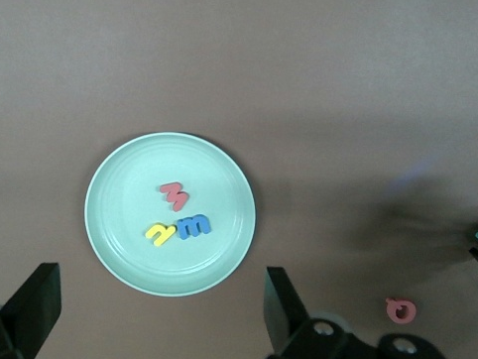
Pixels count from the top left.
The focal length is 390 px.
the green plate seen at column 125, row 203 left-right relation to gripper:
left
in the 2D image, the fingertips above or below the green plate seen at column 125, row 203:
below
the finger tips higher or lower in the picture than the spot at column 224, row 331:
higher
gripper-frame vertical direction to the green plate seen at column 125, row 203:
down
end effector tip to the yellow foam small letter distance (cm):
31
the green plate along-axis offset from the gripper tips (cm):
30
